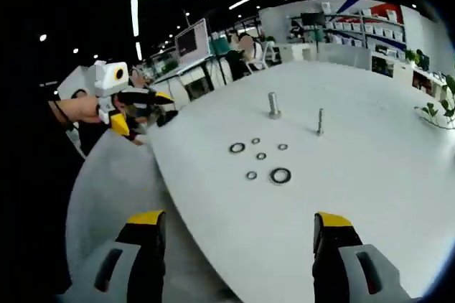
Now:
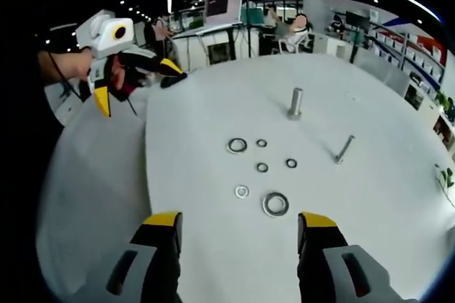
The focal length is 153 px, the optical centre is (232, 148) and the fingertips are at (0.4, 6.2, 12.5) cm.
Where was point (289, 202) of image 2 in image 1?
[290, 172]
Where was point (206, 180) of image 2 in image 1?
[221, 179]
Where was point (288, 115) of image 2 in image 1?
[270, 115]
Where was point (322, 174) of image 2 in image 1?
[309, 147]
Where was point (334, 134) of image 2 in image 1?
[311, 117]
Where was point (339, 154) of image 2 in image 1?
[318, 128]
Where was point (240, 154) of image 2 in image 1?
[241, 152]
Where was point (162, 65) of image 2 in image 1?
[158, 97]
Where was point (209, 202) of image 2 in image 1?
[229, 193]
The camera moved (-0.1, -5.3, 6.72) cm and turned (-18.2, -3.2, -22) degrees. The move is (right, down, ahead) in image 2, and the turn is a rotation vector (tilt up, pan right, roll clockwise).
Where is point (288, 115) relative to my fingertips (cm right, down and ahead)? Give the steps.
Match in image 1: (270, 115)
Lens distortion: too large to triangulate
Estimated depth ≈ 29.3 cm
Right of the camera ≈ 11.4 cm
Down from the camera ≈ -6.8 cm
Offset = (right, down, depth) - fingertips = (11.4, -6.8, 29.3) - (0.4, 6.2, 12.5) = (11.0, -13.0, 16.8) cm
Between the fingers? no
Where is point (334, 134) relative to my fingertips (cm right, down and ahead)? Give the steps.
Match in image 1: (311, 117)
Lens distortion: too large to triangulate
Estimated depth ≈ 25.7 cm
Right of the camera ≈ 20.2 cm
Down from the camera ≈ -2.7 cm
Offset = (right, down, depth) - fingertips = (20.2, -2.7, 25.7) - (0.4, 6.2, 12.5) = (19.8, -8.9, 13.2) cm
Between the fingers? no
